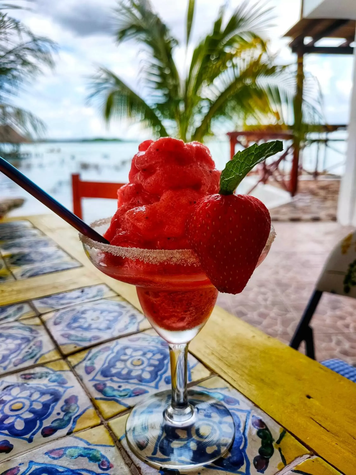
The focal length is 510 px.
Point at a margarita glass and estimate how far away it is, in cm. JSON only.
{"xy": [176, 322], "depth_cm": 34.8}
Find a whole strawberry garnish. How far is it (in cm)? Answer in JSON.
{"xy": [232, 224], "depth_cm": 27.1}
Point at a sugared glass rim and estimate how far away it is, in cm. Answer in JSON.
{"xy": [150, 253], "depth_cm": 28.7}
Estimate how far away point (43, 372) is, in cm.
39.9
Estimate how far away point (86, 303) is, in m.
0.515
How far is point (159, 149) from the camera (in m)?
0.343
